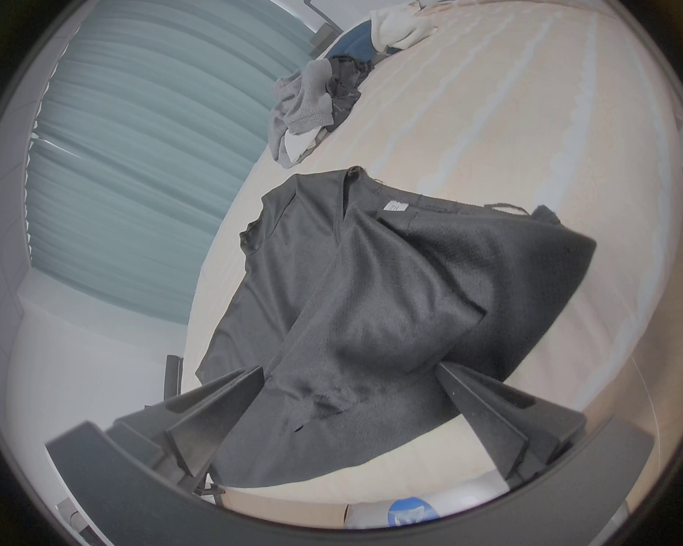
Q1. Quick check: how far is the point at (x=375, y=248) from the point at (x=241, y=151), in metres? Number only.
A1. 1.612

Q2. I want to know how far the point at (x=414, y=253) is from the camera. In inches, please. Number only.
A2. 3.9

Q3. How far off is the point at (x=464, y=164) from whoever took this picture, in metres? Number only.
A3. 0.108

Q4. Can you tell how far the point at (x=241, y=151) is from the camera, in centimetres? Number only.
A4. 118.6

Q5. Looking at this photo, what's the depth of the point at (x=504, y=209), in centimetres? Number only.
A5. 8.3

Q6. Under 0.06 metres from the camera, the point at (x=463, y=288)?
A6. No

